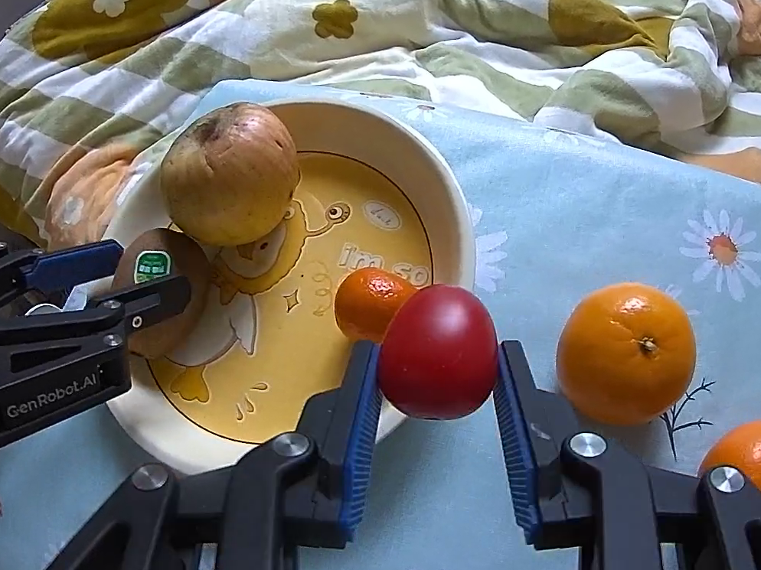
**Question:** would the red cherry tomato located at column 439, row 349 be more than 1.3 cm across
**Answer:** yes

